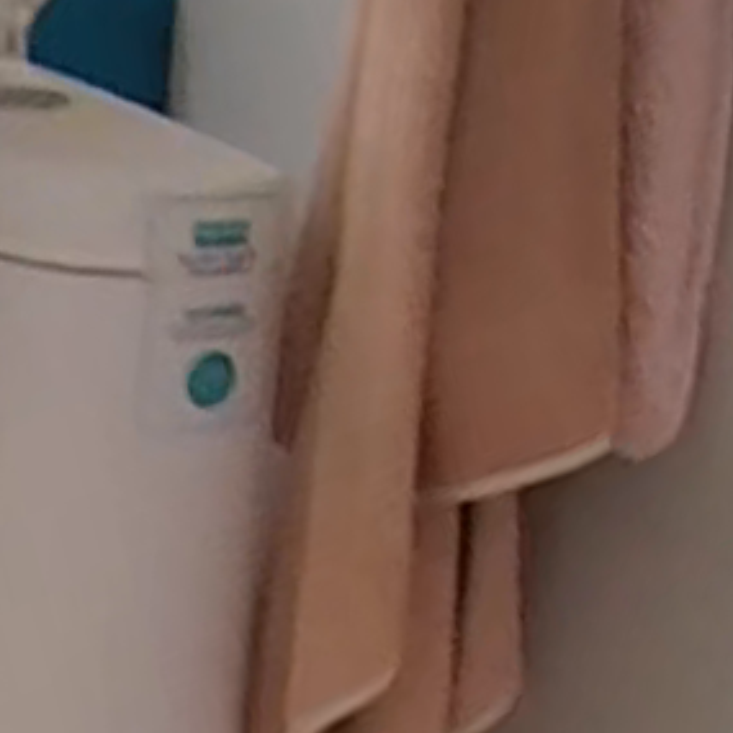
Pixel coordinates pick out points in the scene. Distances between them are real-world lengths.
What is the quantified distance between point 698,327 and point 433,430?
13.5 cm

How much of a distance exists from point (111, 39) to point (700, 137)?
602mm

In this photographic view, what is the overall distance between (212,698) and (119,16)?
58.4 cm

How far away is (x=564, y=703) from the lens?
87.3 cm

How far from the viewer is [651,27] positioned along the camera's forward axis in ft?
2.178

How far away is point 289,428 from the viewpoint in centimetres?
78.9

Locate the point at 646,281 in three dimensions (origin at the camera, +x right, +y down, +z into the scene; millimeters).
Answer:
(126, -38, 683)

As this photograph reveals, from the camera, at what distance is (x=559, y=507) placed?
0.840 m

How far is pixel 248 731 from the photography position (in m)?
0.798

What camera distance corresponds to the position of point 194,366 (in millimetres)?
697

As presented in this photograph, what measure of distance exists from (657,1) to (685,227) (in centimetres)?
10.2

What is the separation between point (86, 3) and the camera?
3.721 ft

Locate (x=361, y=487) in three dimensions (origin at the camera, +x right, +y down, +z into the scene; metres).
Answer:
(-0.002, 0.054, 0.690)

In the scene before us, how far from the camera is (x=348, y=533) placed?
70.1 centimetres

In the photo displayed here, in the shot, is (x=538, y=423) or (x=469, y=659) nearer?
(x=538, y=423)

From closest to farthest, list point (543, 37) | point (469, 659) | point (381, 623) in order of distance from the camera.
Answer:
point (543, 37) < point (381, 623) < point (469, 659)

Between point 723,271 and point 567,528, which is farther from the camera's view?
point 567,528

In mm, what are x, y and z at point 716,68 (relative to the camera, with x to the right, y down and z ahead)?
(157, -133, 674)

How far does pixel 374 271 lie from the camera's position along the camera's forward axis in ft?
2.213

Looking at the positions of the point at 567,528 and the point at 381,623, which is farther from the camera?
the point at 567,528

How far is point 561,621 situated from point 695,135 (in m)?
0.304

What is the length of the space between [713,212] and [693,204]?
0.012 meters

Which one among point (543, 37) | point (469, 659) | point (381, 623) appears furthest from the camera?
point (469, 659)
